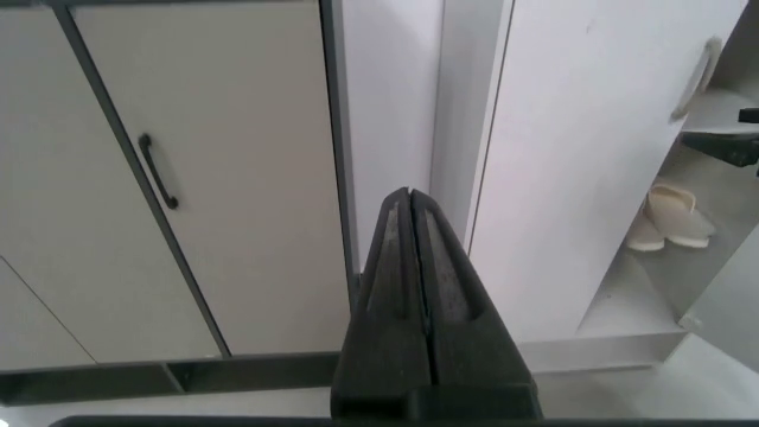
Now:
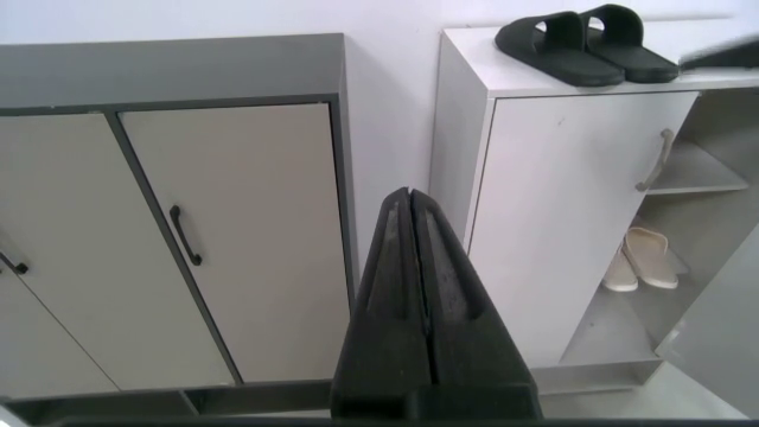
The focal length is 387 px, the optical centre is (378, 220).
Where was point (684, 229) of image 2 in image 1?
[714, 186]
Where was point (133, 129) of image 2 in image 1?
[88, 30]
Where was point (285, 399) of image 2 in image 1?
[277, 375]
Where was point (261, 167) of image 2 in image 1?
[242, 86]
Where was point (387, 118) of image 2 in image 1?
[387, 62]
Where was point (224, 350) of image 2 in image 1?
[209, 316]
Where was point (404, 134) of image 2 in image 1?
[407, 82]
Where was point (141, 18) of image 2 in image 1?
out of view
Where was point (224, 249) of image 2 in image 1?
[204, 191]
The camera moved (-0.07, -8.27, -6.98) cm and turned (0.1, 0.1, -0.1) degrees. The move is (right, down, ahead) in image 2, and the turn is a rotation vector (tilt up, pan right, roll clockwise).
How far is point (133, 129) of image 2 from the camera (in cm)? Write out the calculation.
Match in image 1: (88, 30)
Lens distortion: small
Without the rotation = (88, 30) rotated by (-0.1, -0.1, 0.1) degrees = (88, 30)
Parallax in y = 30 - 129 = -99 px
Pixels from centre = 30 - 220 = -190 px
Depth = (focal length × move down - pixels from centre × move ahead) / parallax = (387 × (-8.27) - (-190) × (-6.98)) / (-99) = (-3200.49 - 1326.2) / (-99) = -4526.69 / (-99) = 45.7 cm
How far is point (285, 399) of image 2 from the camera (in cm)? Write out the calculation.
Match in image 1: (277, 375)
Lens distortion: small
Without the rotation = (277, 375) rotated by (-0.1, -0.1, 0.1) degrees = (276, 376)
Parallax in y = 376 - 399 = -23 px
Pixels from centre = 376 - 220 = 156 px
Depth = (focal length × move down - pixels from centre × move ahead) / parallax = (387 × (-8.27) - 156 × (-6.98)) / (-23) = (-3200.49 - (-1088.88)) / (-23) = -2111.61 / (-23) = 91.8 cm
